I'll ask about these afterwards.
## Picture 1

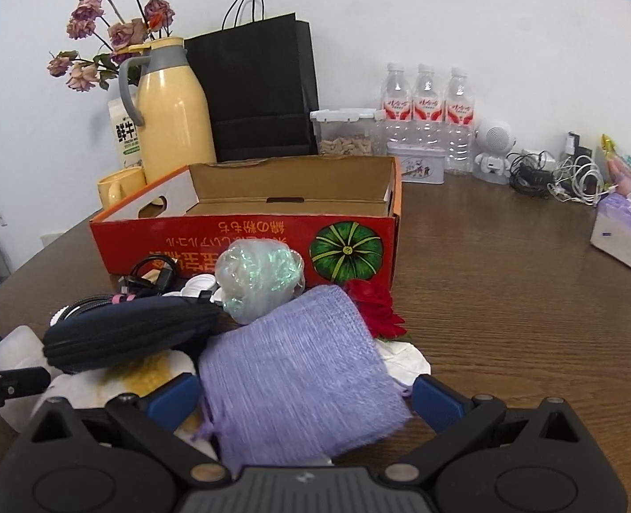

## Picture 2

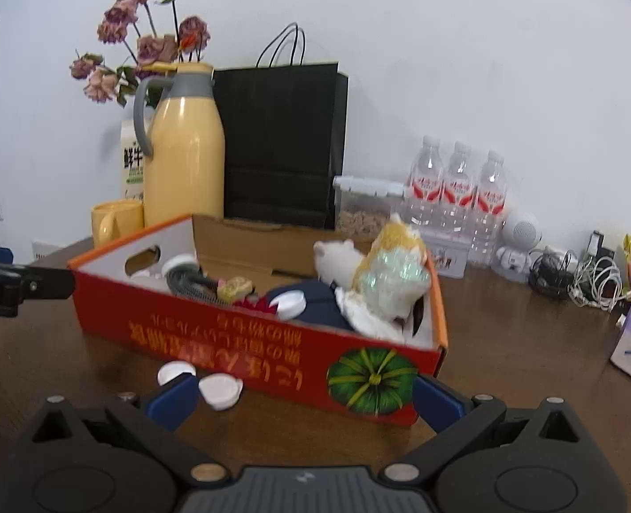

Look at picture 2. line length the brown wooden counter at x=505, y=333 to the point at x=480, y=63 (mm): 517
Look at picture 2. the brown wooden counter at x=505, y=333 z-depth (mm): 351
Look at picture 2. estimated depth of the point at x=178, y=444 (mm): 59
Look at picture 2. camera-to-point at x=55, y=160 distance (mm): 851
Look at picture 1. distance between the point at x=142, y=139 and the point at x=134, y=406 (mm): 555
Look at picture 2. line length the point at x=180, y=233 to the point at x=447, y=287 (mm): 397
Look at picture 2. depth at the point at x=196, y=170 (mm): 476
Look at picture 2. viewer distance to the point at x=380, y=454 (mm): 183
